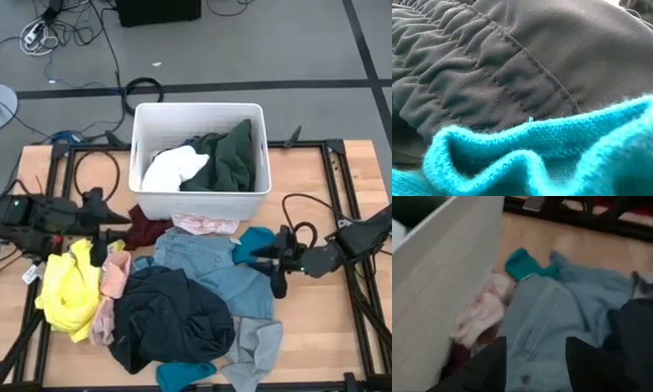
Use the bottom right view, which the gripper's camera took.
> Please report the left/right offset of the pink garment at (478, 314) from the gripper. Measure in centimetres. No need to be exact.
left: 7 cm
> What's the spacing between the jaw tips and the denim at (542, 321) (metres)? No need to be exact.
0.20 m
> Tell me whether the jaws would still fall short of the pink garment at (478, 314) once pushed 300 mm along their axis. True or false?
false
